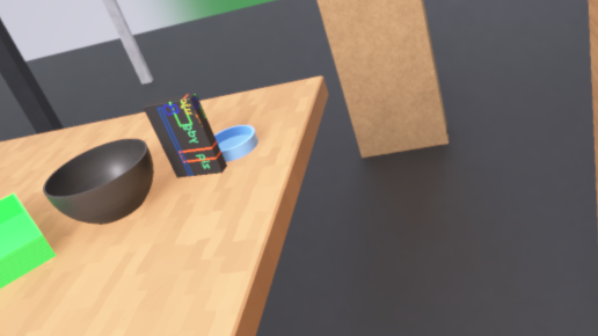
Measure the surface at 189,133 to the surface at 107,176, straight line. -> roughly 4.6 inches
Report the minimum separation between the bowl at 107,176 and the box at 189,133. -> roughly 0.5 inches
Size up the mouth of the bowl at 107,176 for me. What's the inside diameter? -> roughly 3.9 inches
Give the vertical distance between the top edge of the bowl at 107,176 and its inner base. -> roughly 1.6 inches
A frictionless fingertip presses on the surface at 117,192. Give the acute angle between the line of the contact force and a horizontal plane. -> roughly 9°
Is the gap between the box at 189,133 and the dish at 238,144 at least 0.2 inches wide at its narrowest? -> yes
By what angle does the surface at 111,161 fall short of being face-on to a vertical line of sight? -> roughly 74°
